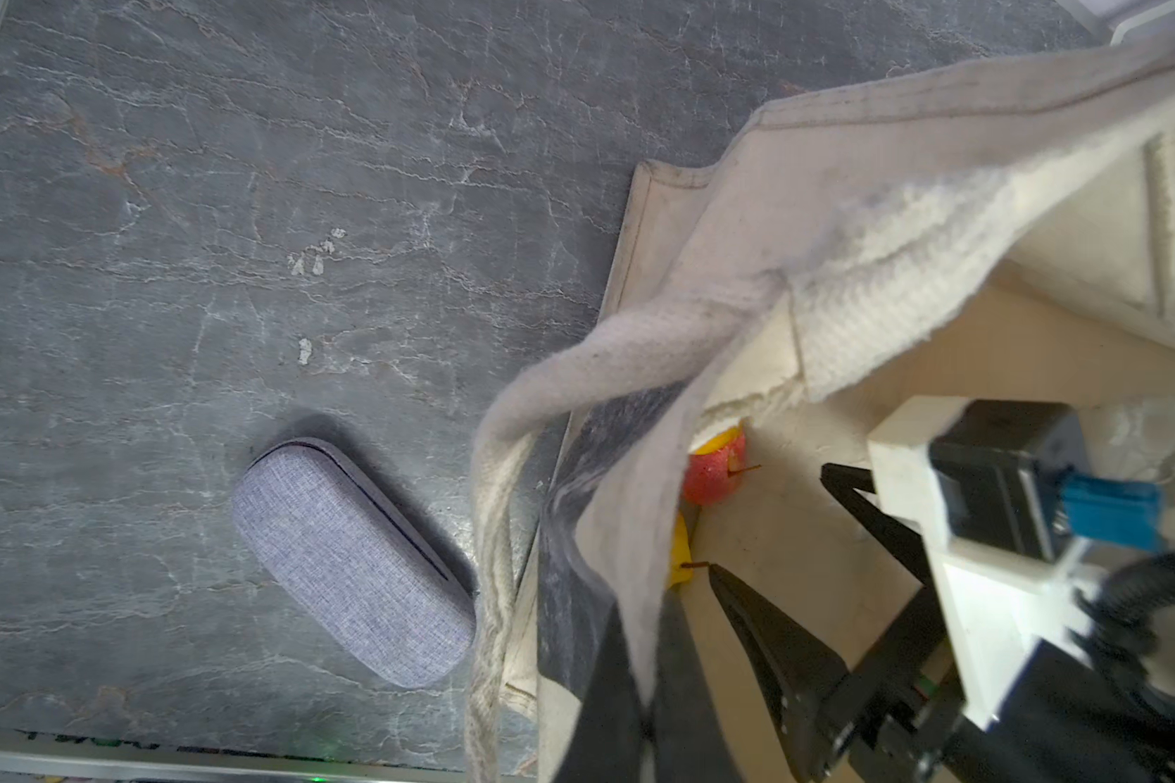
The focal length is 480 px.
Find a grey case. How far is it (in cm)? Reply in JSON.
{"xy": [324, 530], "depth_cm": 26.2}
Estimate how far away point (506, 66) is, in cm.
30.0
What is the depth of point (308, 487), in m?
0.259
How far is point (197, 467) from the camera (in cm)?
27.1
